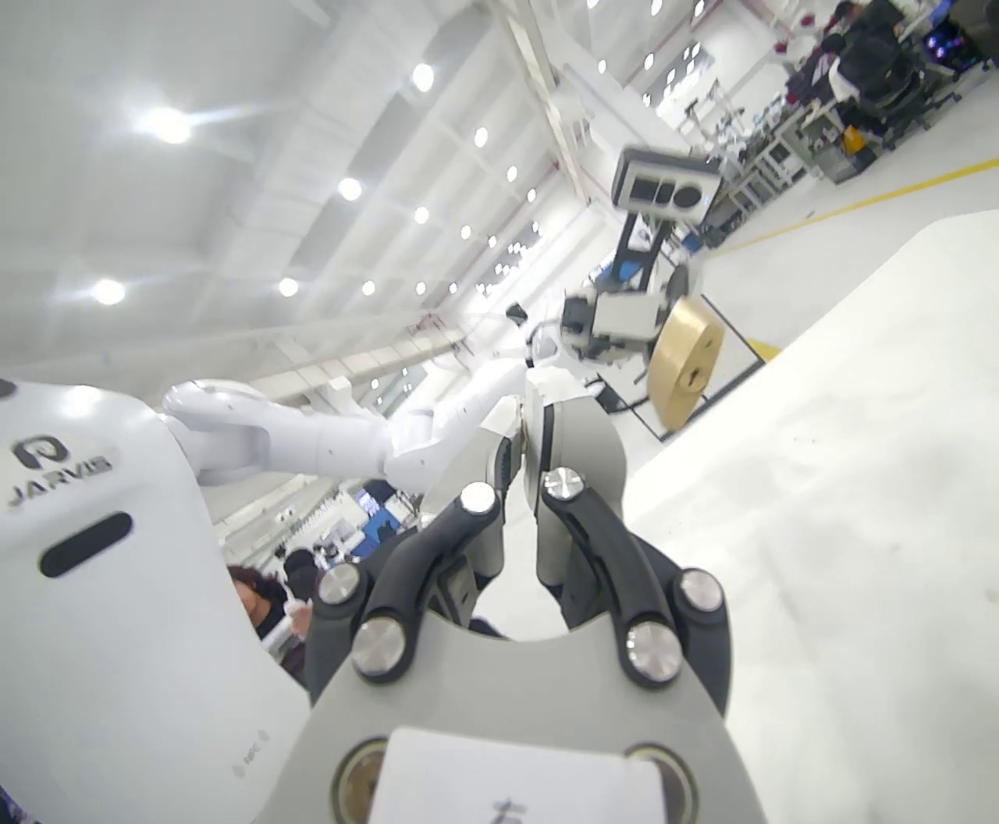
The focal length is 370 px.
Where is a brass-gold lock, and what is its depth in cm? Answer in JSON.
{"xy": [685, 367], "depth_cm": 14.2}
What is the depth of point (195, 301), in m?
3.44
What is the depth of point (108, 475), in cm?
28.5
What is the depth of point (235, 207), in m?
3.08
